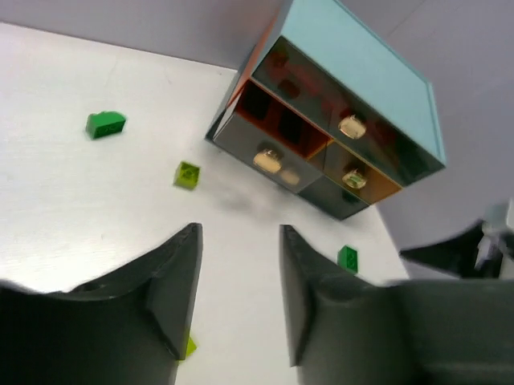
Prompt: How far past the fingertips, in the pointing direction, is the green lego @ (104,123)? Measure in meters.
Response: About 0.272 m, forward only.

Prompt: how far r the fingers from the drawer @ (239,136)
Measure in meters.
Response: Close to 0.408 m.

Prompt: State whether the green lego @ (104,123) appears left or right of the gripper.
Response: left

